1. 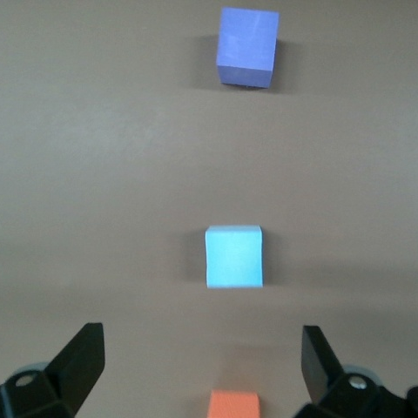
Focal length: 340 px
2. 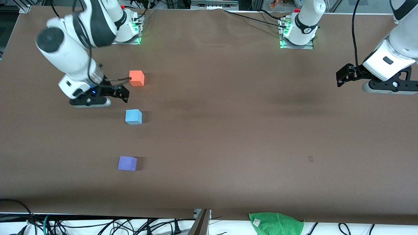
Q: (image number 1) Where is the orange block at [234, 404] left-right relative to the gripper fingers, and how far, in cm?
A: Roughly 2.0 centimeters right.
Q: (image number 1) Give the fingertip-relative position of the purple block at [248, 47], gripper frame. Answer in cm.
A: It needs 3.4 centimeters right, 20.7 centimeters up and 21.1 centimeters forward.
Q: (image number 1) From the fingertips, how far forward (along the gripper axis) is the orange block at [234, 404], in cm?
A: The orange block at [234, 404]: 22.7 centimeters.
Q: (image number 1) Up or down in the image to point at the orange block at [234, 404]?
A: Needs to go down.
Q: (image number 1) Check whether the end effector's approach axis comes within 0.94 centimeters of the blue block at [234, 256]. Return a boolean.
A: False
